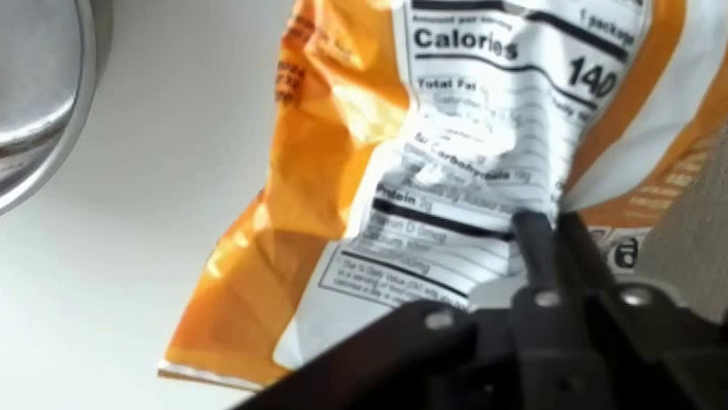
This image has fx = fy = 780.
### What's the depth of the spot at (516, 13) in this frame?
14 centimeters

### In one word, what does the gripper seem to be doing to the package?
Grasping

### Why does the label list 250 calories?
It doesn't; it lists 140.

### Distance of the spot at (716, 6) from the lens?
15 centimeters

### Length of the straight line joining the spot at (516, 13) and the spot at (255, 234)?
7 centimeters

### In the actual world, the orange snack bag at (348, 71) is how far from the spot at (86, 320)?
29 centimeters

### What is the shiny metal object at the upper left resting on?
A white surface

